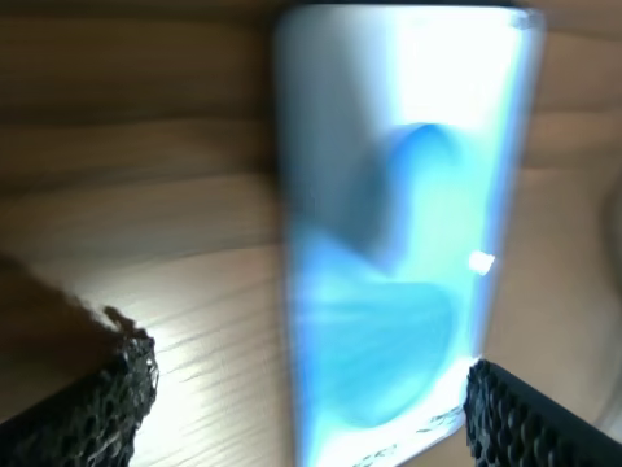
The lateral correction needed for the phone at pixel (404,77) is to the right.
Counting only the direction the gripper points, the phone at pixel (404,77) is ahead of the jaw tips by 4 centimeters.
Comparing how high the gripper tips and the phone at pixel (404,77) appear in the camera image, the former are lower.
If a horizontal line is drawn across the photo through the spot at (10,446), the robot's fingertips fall above it.
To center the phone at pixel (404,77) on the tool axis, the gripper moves 3 centimeters right and 6 centimeters up.
